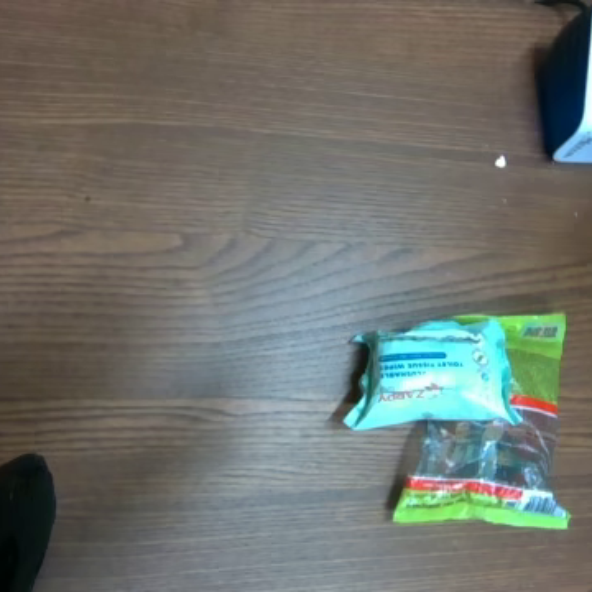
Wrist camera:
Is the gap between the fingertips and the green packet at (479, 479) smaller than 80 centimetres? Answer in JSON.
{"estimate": true}

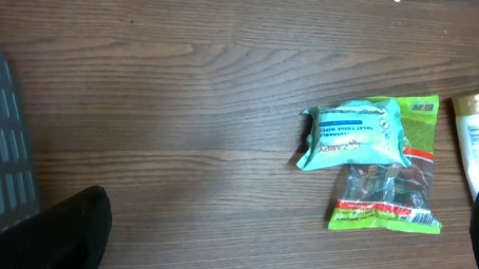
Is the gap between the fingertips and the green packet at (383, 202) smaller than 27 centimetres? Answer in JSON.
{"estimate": false}

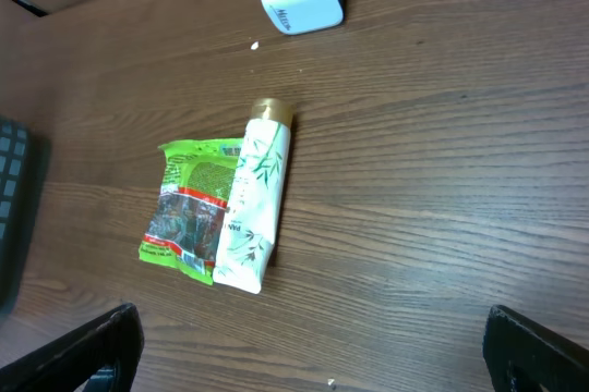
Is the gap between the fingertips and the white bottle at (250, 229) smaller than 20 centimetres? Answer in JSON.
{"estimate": false}

